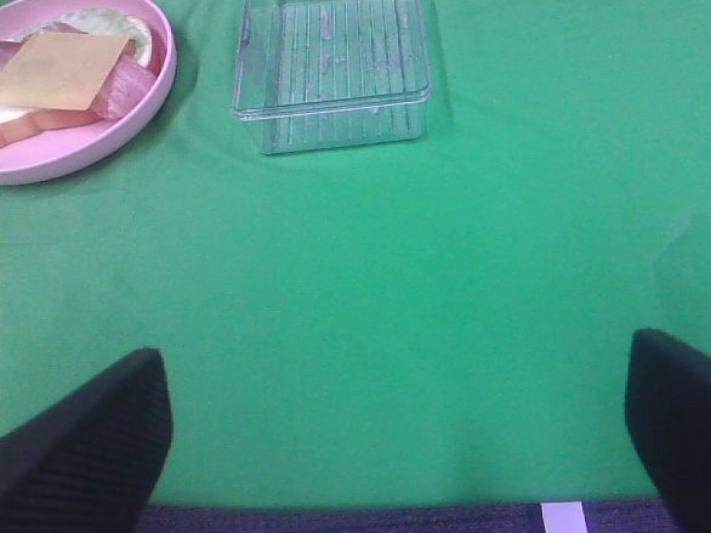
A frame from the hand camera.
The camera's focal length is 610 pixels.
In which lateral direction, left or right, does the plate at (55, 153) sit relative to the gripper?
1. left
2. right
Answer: 1.
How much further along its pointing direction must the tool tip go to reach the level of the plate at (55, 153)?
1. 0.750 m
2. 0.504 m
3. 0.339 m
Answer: 3.
